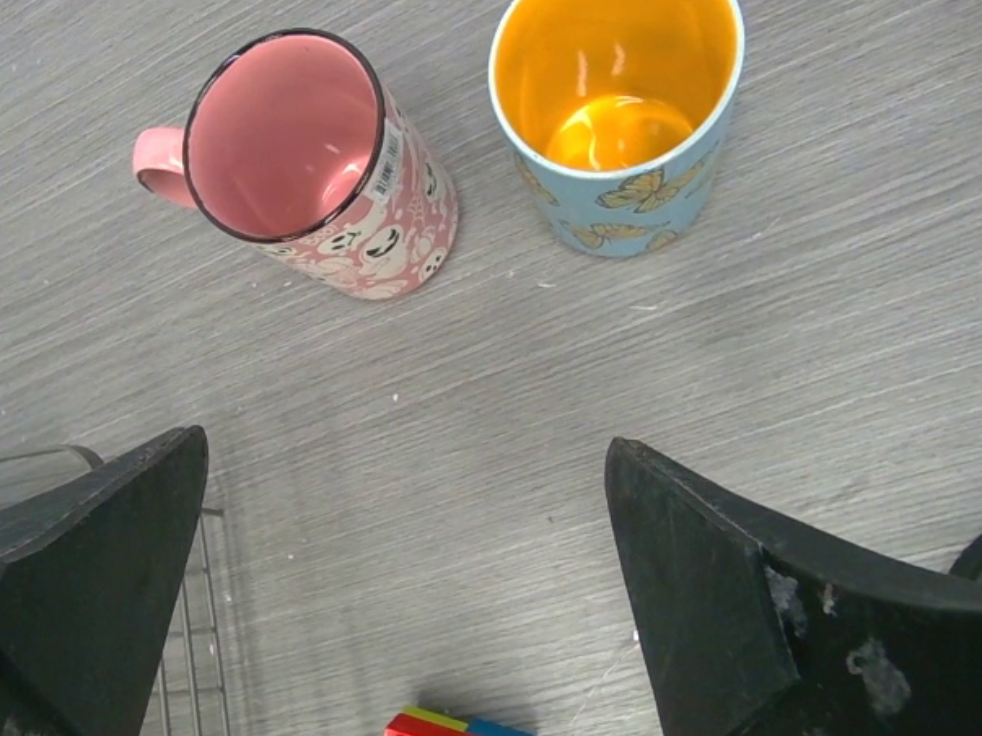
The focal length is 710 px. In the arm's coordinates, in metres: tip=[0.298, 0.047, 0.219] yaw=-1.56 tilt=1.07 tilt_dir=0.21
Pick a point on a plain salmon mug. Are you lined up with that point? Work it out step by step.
Plain salmon mug: at (297, 158)
Spot straight below the gripper: (550, 467)
Gap right in the image ≈ -0.100 m
Gap up in the image ≈ 0.141 m
Image right, in the arm's axes = (cos(yaw), sin(yaw)) = (cos(-1.56), sin(-1.56)) = (0.011, -1.000)
Image up, in the arm's axes = (-sin(yaw), cos(yaw)) = (1.000, 0.011)
Move = gap right × image right + gap up × image up = -0.100 × (0.011, -1.000) + 0.141 × (1.000, 0.011) = (0.140, 0.102) m
Goal = tip + move = (0.298, 0.047) + (0.140, 0.102) = (0.438, 0.149) m
Length of the move = √(0.140² + 0.102²) = 0.173 m
Lined up (within 0.02 m)? 0.173 ≥ 0.02, so no
